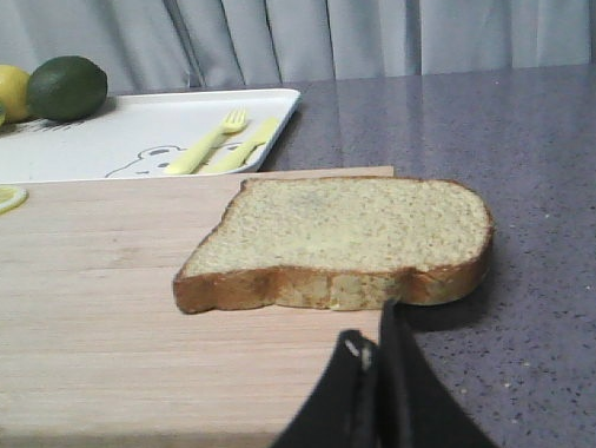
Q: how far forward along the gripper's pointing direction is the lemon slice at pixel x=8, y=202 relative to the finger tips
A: 26.5 cm
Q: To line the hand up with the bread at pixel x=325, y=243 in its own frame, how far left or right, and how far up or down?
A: left 2.3 cm / down 3.9 cm
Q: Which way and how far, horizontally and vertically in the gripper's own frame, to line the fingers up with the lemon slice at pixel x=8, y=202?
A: left 24.0 cm / down 5.8 cm
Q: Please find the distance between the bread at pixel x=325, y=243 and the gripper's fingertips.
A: 16.0 cm
